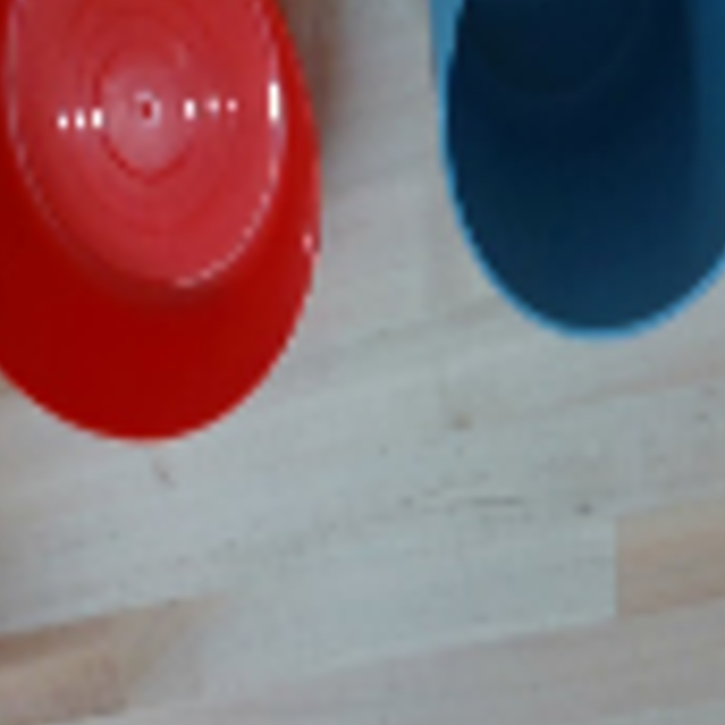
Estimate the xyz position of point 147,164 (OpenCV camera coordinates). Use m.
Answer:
(-0.070, -0.048, 0.342)

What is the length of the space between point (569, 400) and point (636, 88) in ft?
0.286

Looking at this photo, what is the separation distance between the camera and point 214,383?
0.331 metres

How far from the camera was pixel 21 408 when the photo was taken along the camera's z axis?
0.366 metres

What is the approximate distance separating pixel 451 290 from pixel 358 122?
0.175ft

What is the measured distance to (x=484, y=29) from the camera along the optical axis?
1.096 ft

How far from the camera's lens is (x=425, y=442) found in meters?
0.372

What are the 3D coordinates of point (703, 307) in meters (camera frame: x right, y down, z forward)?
(0.117, -0.014, 0.356)

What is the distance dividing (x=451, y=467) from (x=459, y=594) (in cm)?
4.2

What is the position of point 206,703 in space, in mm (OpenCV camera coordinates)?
(-61, 100, 407)

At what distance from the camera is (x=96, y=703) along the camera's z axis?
405mm

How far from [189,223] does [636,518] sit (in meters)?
0.180

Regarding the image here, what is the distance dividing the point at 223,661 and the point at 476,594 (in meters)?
0.099

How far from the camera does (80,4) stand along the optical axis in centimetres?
33.0

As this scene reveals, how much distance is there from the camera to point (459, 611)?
39.6 cm

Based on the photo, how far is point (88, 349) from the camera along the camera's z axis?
33.8 centimetres

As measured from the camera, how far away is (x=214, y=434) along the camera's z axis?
37.0 cm

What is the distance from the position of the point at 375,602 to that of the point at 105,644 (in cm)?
10.3
